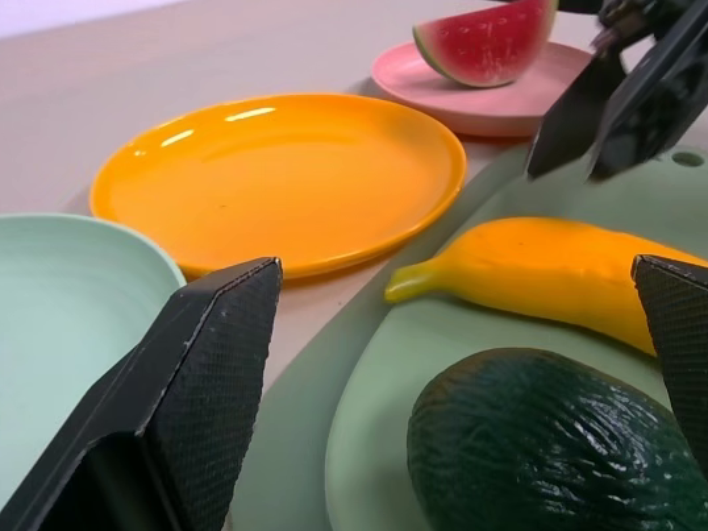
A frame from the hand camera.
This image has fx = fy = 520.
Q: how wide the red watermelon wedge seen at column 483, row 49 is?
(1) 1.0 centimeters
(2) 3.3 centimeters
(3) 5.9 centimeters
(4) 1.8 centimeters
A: 3
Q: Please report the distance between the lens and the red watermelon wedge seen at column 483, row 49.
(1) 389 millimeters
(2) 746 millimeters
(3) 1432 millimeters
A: 1
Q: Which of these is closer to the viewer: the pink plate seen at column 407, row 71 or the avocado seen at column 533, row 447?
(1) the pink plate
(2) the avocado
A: 2
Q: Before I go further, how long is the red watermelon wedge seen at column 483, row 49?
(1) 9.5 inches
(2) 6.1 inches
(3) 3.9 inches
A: 3
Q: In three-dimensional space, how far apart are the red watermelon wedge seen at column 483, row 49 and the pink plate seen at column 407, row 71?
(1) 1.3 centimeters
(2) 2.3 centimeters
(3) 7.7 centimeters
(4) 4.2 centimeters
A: 3
